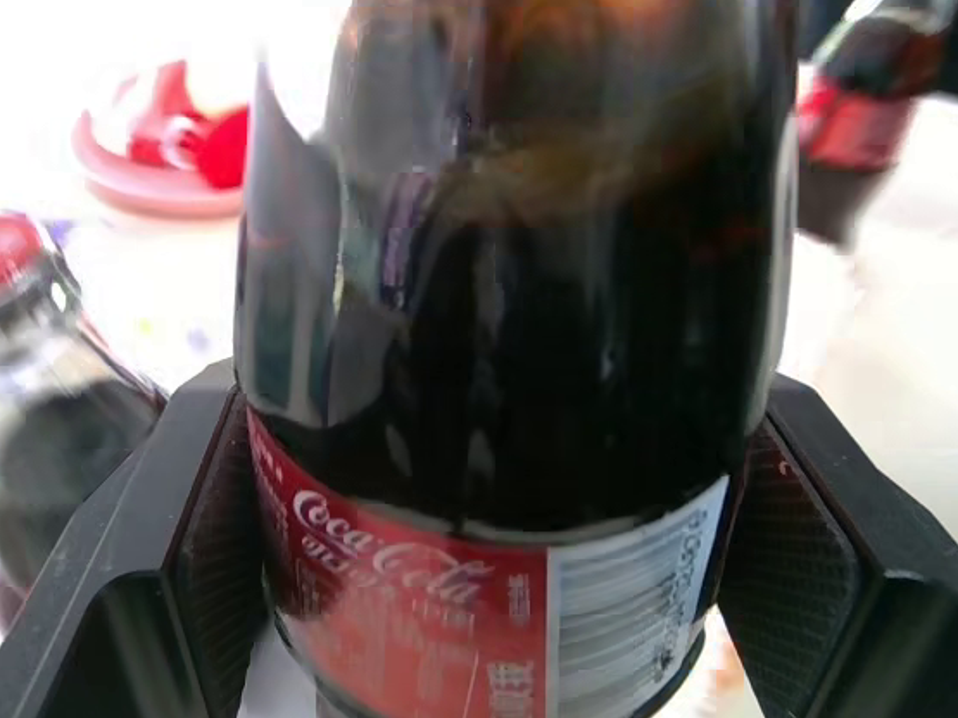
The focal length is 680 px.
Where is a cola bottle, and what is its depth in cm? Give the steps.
Pixel: (879, 61)
Opposite edges: (823, 41), (925, 91)
Size in pixels = sqrt((925 - 823)^2 + (91 - 41)^2) = 114 px
Actual size: about 4.9 cm
Depth = focal length * actual size / size in pixels = 680 * 4.9 / 114 = 29.2 cm
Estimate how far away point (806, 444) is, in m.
0.07
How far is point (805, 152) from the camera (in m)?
0.33
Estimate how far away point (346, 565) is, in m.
0.06
